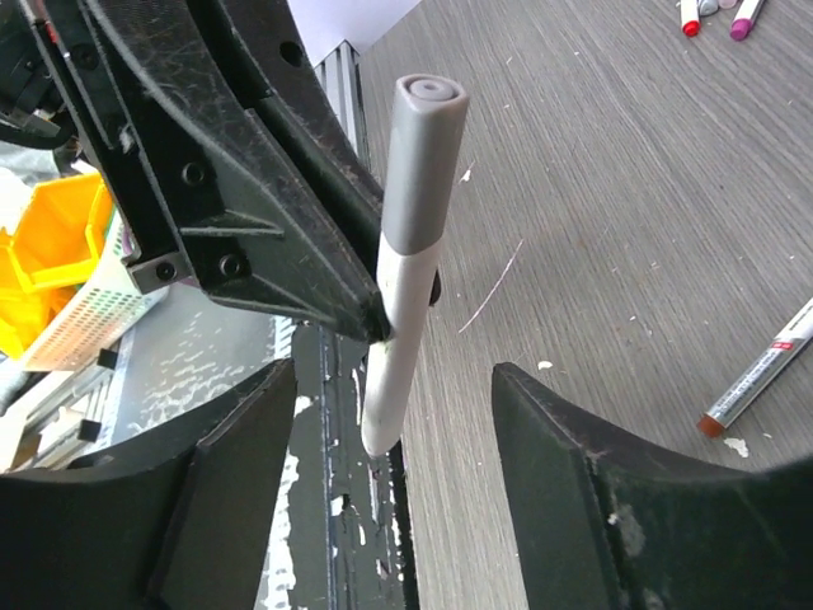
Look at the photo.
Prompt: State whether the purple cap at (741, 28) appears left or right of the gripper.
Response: right

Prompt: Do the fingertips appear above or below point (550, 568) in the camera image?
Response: above

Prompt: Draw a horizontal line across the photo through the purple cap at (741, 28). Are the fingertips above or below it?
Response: below

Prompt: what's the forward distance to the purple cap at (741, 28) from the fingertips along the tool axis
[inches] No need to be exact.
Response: approximately 10in

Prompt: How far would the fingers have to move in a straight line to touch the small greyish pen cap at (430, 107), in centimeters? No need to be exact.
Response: approximately 9cm

